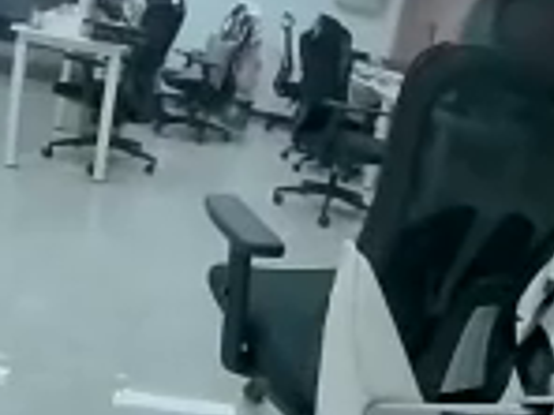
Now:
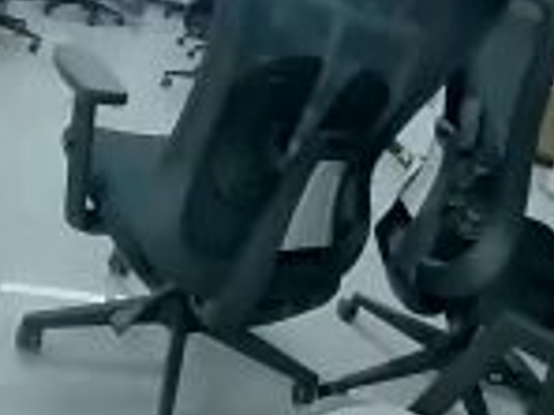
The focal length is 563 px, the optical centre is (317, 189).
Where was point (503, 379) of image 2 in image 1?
out of view
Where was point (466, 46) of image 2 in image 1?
out of view
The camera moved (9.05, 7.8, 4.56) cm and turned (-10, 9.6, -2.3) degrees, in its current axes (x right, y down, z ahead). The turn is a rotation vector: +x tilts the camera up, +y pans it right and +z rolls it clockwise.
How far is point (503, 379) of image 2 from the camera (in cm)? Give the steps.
Same point in image 1: out of view, so can't triangulate
Depth by eye ≈ 155.8 cm
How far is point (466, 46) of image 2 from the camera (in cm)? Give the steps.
Same point in image 1: out of view, so can't triangulate
Depth by eye ≈ 89.2 cm
